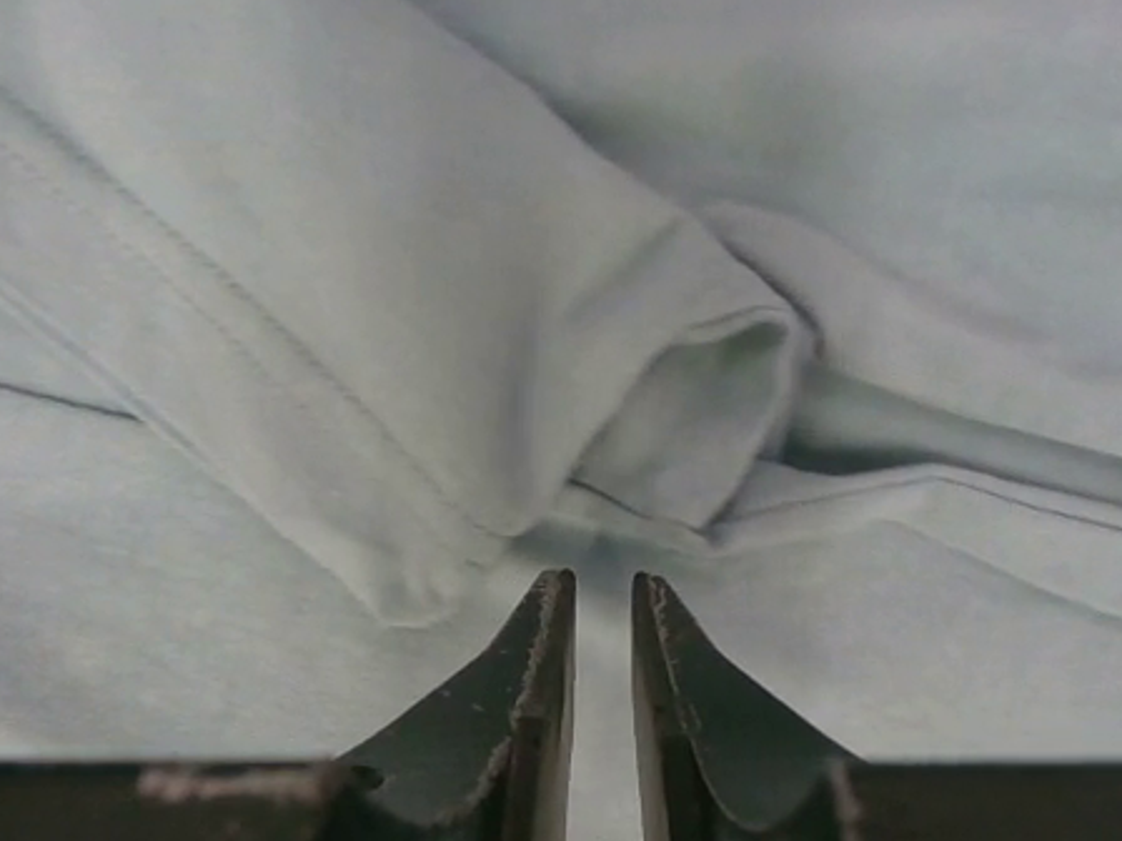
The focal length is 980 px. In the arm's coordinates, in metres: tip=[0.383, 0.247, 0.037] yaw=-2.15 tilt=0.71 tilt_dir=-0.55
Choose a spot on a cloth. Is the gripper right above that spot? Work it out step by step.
Cloth: pixel (877, 254)
Spot straight below the gripper: (603, 572)
Error right in the image ~ 0.045 m
Error up in the image ~ 0.051 m
Image right, in the arm's axes = (cos(yaw), sin(yaw)) = (cos(-2.15), sin(-2.15)) = (-0.547, -0.837)
Image up, in the arm's axes = (-sin(yaw), cos(yaw)) = (0.837, -0.547)
Move = error right * image right + error up * image up = 0.045 * (-0.547, -0.837) + 0.051 * (0.837, -0.547) = (0.018, -0.066) m
Target = tip + move = (0.383, 0.247) + (0.018, -0.066) = (0.401, 0.181) m
Distance to move = sqrt(0.018**2 + (-0.066)**2) = 0.068 m
Lined up (within 0.02 m)? 0.068 >= 0.02, so no
